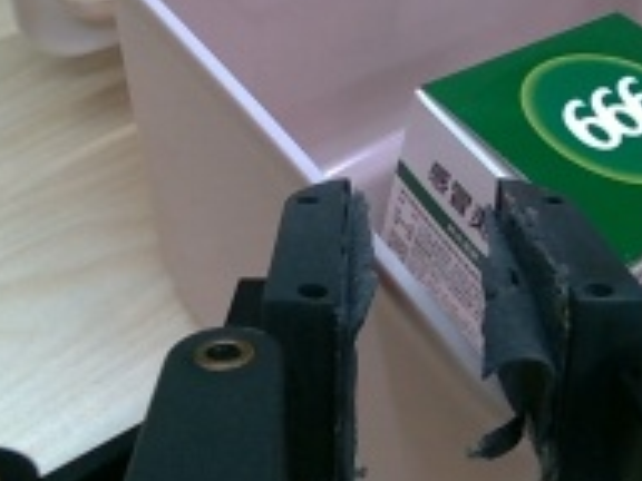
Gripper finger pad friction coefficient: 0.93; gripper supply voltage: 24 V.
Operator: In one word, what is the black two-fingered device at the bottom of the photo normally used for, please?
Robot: Gripping
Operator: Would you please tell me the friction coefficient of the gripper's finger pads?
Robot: It is 0.93.
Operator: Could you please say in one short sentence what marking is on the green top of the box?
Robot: It has a white number 666, or 999 seen upside down, inside a yellow-green ring.
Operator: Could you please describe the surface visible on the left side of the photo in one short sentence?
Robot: It is a pale surface with a light wood-grain look.
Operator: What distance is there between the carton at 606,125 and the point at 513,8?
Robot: ~9.2 centimetres
